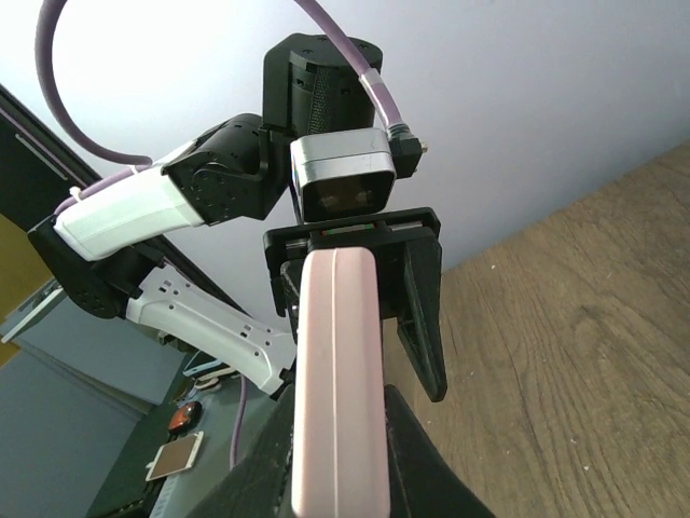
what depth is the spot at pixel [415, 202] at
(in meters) ~0.724 m
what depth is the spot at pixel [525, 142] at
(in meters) ~0.654 m
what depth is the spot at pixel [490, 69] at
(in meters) ~0.603 m
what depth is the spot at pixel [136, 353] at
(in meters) ~3.395 m
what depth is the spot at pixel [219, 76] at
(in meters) ~0.635 m
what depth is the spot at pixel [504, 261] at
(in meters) ~0.633 m
